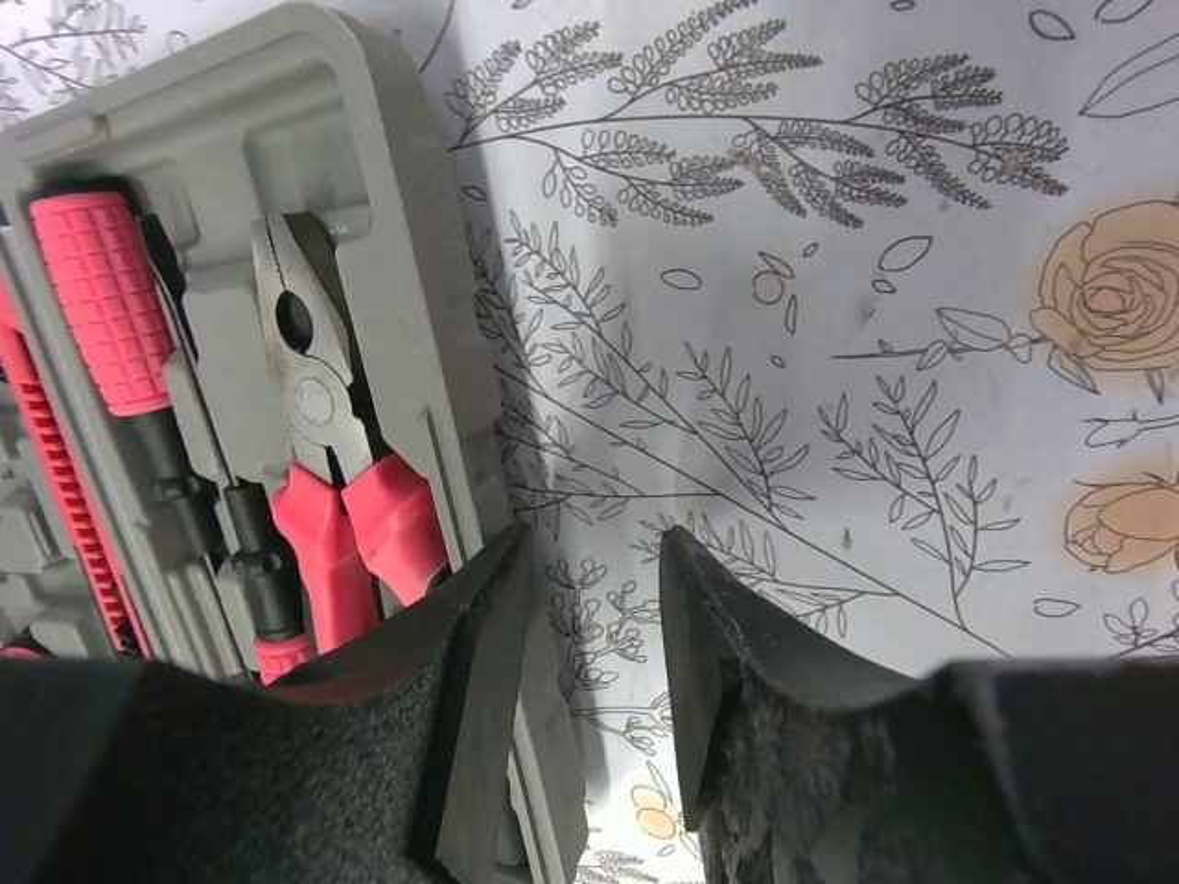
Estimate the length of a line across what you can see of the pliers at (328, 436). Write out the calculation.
Physical size ≈ 7.9 cm
Endpoints: (256, 221), (376, 577)
Size in the image = √((376 - 256)² + (577 - 221)²) = 376 px
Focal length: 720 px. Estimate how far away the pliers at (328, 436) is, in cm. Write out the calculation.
Distance from the camera = focal length × physical size / size in the image = 720 × 7.9 / 376 = 15.1 cm
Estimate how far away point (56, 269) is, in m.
0.17
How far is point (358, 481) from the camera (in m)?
0.15
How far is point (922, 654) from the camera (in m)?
0.14
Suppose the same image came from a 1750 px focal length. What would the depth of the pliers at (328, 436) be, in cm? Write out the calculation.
Distance from the camera = focal length × physical size / size in the image = 1750 × 7.9 / 376 = 36.8 cm
